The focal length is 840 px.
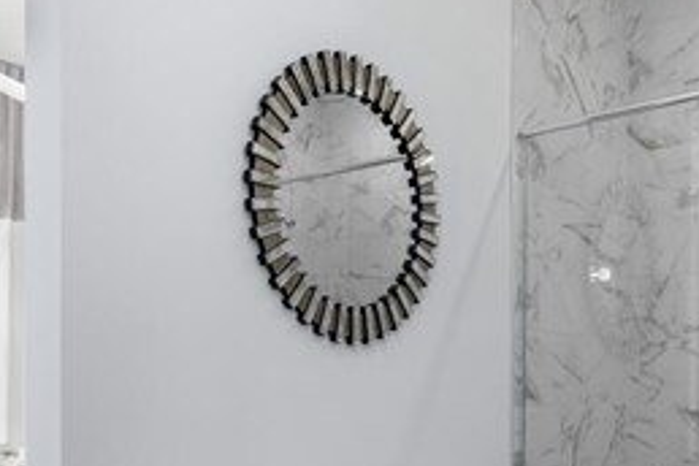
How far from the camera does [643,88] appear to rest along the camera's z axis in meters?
4.08

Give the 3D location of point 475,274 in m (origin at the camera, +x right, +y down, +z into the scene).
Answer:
(0.44, 0.16, 2.97)

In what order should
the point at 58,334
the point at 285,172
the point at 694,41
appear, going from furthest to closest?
1. the point at 694,41
2. the point at 285,172
3. the point at 58,334

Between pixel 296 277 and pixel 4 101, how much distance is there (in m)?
4.16

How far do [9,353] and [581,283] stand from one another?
385 cm

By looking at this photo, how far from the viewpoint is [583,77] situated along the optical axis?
12.3ft

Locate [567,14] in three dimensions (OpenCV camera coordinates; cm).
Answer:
(90, -87, 368)

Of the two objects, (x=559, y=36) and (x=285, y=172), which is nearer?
(x=285, y=172)

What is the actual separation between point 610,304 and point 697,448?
639mm

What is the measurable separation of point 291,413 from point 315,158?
701mm

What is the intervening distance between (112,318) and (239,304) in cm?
38

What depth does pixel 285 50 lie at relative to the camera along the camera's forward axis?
2360mm

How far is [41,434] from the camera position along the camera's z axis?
1.73 meters

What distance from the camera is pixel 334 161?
96.2 inches

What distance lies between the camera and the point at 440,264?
282cm

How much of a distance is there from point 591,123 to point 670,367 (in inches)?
38.1

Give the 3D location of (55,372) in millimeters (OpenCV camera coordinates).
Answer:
(-611, 292, 1723)

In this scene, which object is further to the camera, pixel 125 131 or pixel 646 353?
pixel 646 353

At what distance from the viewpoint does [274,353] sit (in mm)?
2198

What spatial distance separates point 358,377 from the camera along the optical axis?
7.99 feet

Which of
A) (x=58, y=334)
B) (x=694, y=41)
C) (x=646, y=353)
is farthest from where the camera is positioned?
(x=694, y=41)

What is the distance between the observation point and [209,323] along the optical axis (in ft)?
6.70

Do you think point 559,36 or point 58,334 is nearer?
point 58,334
